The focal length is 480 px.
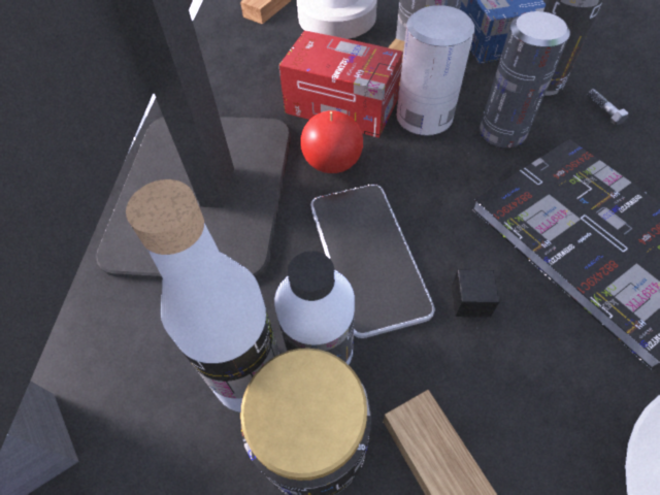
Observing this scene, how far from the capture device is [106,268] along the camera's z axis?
0.45 m

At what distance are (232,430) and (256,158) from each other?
28.6 cm

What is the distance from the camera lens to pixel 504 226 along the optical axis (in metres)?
0.46

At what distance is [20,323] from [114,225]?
25.6 centimetres

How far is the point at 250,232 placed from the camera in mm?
472

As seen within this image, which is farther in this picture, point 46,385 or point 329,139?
point 329,139

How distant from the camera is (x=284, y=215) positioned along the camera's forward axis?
1.625ft

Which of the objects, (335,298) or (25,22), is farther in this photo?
(335,298)

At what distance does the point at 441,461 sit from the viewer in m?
0.34

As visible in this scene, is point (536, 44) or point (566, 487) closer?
point (566, 487)

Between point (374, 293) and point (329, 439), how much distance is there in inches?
6.74

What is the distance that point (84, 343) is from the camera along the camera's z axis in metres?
0.42

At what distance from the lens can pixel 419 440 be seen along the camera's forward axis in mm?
350

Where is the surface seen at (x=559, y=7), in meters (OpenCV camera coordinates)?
(0.239, -0.250, 0.497)

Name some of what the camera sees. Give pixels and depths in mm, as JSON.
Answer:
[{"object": "monitor", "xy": [81, 145], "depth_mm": 285}, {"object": "box", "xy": [341, 79], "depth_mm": 507}, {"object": "bottle", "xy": [203, 291], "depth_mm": 246}, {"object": "can", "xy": [433, 68], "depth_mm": 474}]

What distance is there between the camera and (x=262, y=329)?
0.983ft

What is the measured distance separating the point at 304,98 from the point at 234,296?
349 mm

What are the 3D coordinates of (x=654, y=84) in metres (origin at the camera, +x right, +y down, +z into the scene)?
(0.402, -0.203, 0.592)
